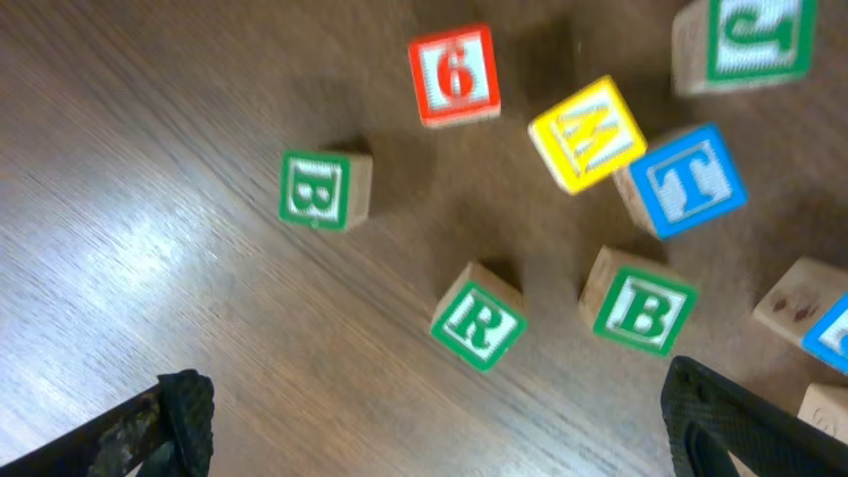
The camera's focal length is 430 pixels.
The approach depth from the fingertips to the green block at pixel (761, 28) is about 3.2 inches.
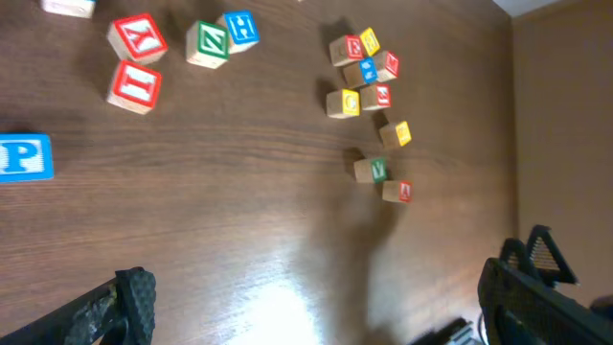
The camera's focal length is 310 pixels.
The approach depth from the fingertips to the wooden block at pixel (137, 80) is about 7.1 inches.
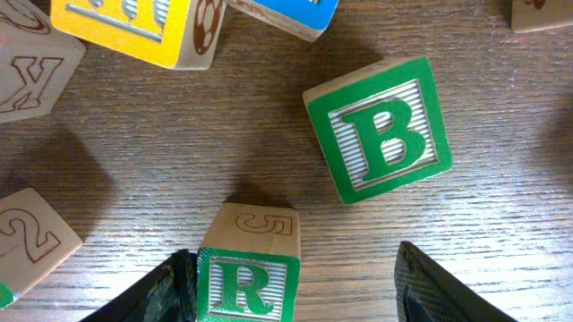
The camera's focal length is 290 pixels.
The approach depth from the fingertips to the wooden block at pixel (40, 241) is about 0.4 inches.
